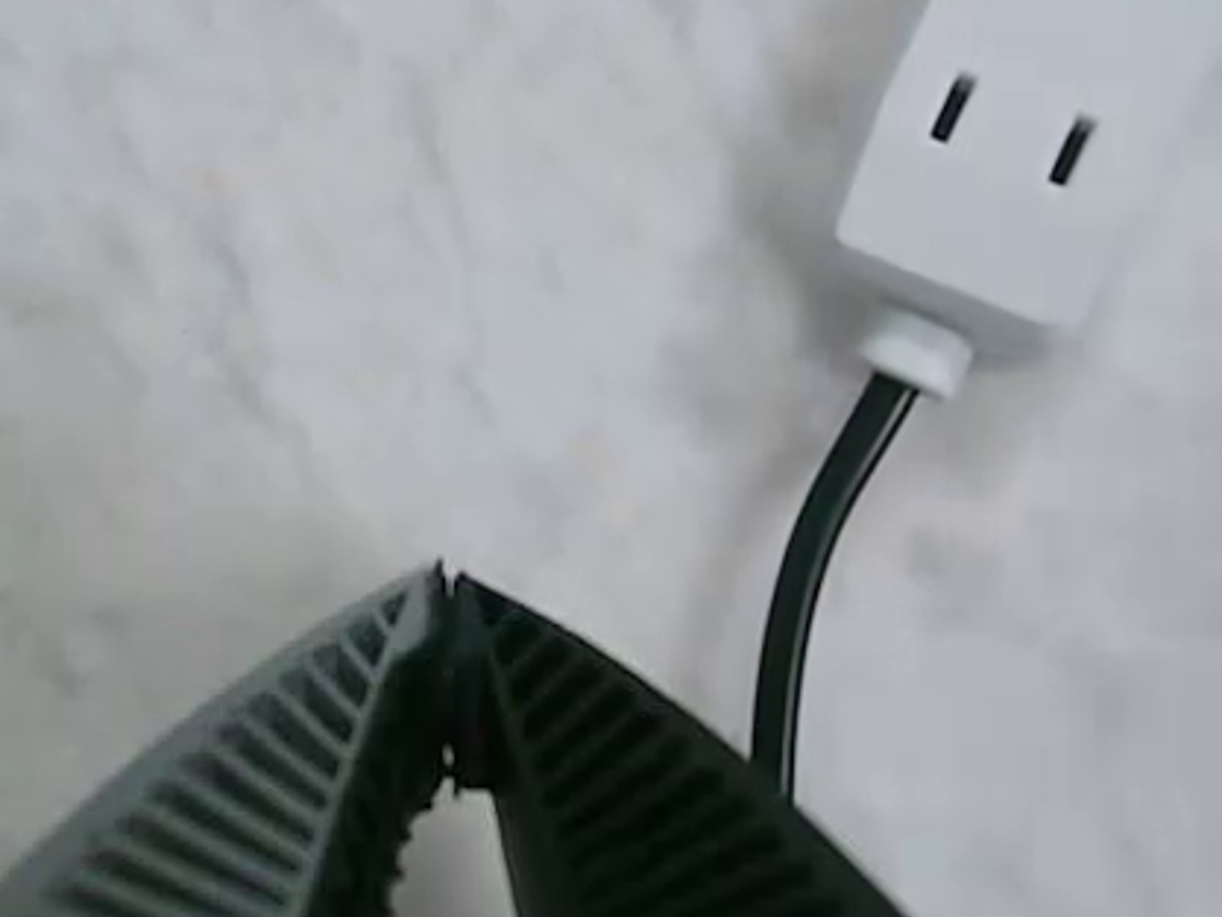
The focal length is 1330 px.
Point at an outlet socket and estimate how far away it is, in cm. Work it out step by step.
Location: (1041, 101)
Endpoints: (912, 30), (1167, 140)
Size in the image = sqrt((1167 - 912)^2 + (140 - 30)^2) = 278 px
Physical size ≈ 2.4 cm
Depth = focal length * physical size / size in the image = 1330 * 2.4 / 278 = 11.5 cm
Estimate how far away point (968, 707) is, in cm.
13.3
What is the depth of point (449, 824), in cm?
14.4
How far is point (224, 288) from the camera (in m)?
0.160
